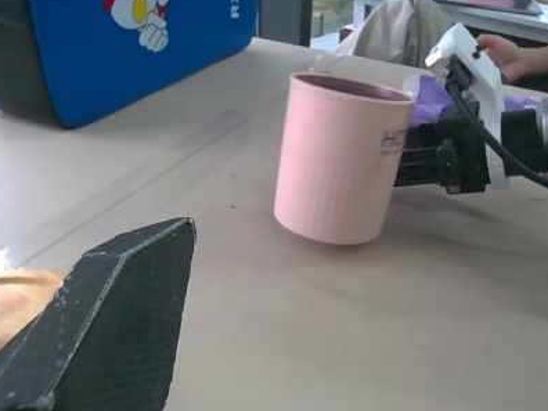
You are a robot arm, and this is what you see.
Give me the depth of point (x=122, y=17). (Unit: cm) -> Point (x=122, y=17) sits about 47.3cm away.
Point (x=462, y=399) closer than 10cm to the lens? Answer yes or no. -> No
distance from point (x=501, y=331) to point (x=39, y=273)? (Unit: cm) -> Just about 24.6cm.
